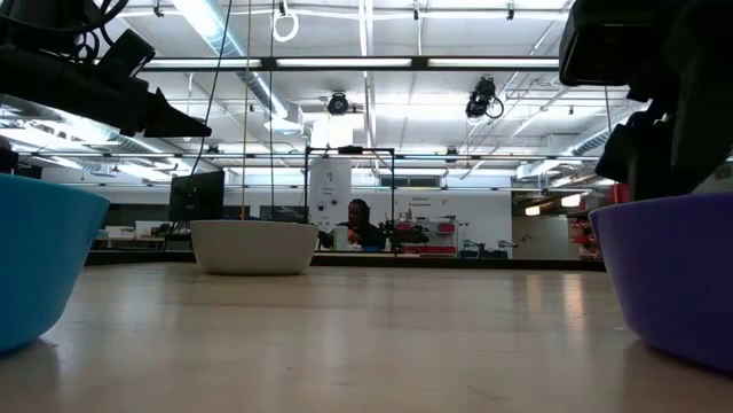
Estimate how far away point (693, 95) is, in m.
0.169
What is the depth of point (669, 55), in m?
0.189
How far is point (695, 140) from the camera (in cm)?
16.4
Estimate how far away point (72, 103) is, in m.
0.412
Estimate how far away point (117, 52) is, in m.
0.421
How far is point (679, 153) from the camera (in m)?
0.165
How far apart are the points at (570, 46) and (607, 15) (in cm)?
2.3
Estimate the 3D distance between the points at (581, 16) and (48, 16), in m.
0.504
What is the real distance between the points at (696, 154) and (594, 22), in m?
0.103
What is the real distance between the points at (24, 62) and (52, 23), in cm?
5.1
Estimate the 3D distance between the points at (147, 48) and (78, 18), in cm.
7.6
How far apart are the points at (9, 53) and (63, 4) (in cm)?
7.6
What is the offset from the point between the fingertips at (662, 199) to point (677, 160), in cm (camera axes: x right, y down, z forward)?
-0.8, -1.7, -1.8
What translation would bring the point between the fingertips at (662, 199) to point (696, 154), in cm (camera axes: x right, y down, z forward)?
-0.2, -1.9, -2.1
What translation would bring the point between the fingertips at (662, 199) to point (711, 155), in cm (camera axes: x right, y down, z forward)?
0.3, -1.8, -2.3
